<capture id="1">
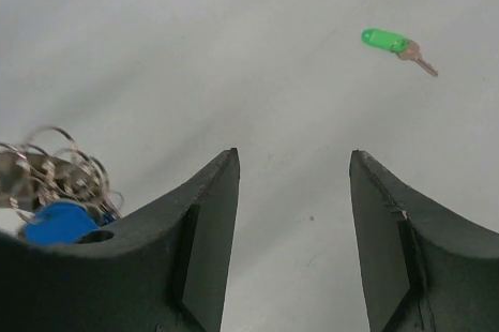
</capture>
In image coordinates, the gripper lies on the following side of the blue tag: right.
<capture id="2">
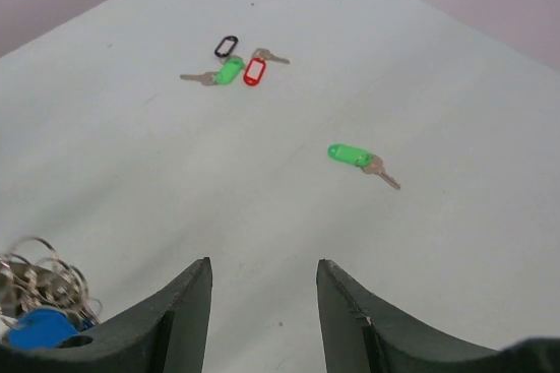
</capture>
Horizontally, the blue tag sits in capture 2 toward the left.
